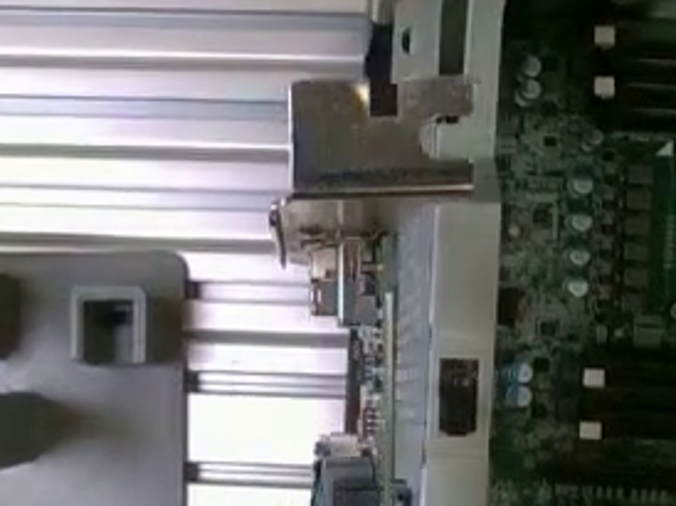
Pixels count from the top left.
Input: Please tell me the depth of point (284,85) as seen from the camera. [millimeters]
Output: 432mm
Input: From the camera's point of view, is point (117,193) more than 200mm away?
Output: yes
Input: Depth of point (514,423) from the viewer (millimeters)?
Output: 393mm
Input: How far does the camera sit from point (75,161) (millimeters)?
Output: 426mm
